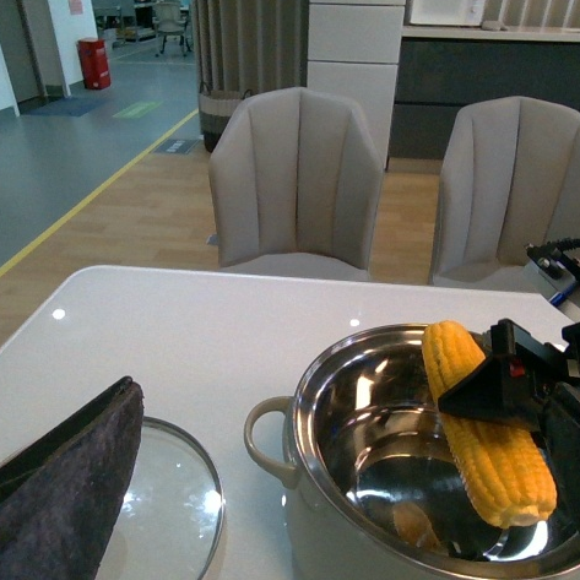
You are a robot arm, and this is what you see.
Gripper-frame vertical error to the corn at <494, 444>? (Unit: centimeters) The gripper's vertical error to the corn at <494, 444>, expressed in its own frame, is 14.5 cm down.
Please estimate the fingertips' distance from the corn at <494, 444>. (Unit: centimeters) From the fingertips, the distance to the corn at <494, 444> comes to 21.7 cm.
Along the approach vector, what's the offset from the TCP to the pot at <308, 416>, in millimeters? The gripper's remaining advance to be level with the pot at <308, 416> is 201 mm.
